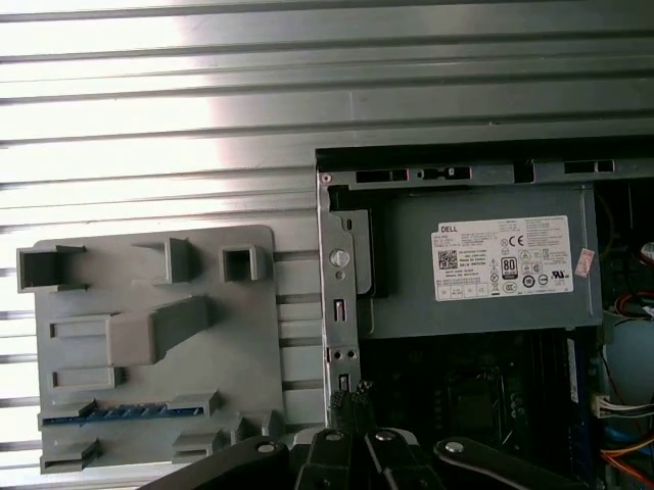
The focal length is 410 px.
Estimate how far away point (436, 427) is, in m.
0.354
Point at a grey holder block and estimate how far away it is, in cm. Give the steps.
Pixel: (139, 336)
Edges: (152, 309), (163, 357)
Apparent size = √((163 − 152)² + (357 − 309)²) = 49 px
Physical size ≈ 3.0 cm
Distance from the camera = focal length × physical size ÷ apparent size = 410 × 3.0 ÷ 49 = 25.1 cm
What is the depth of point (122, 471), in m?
0.366
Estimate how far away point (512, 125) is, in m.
0.384
